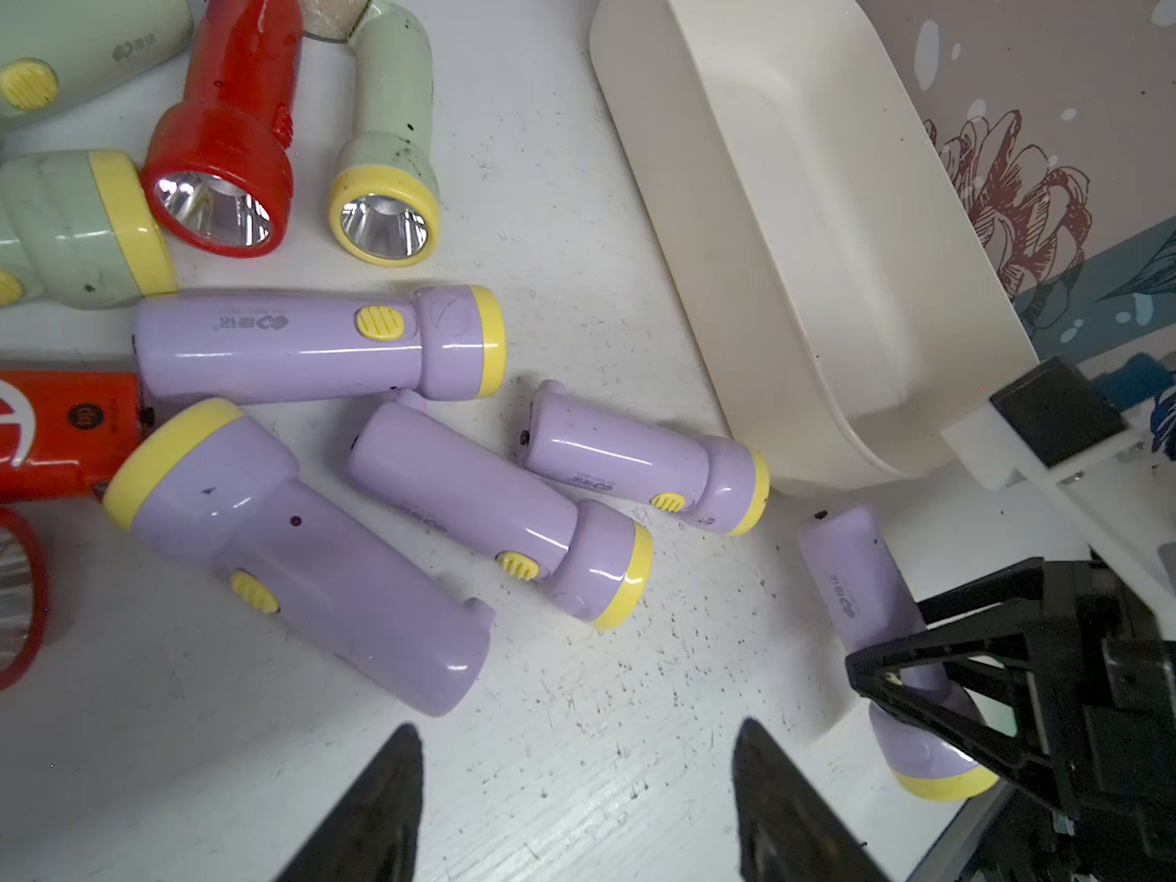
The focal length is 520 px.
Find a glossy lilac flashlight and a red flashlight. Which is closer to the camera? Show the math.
Glossy lilac flashlight: at (560, 543), depth ≈ 20.0 cm
Red flashlight: at (218, 174), depth ≈ 17.7 cm
Compare the depths: 17.7 < 20.0
Closer to the camera: red flashlight
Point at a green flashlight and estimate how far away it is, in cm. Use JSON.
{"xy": [45, 231], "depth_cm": 15.1}
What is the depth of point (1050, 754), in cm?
17.9
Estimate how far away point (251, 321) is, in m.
0.17
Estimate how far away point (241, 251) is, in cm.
20.7
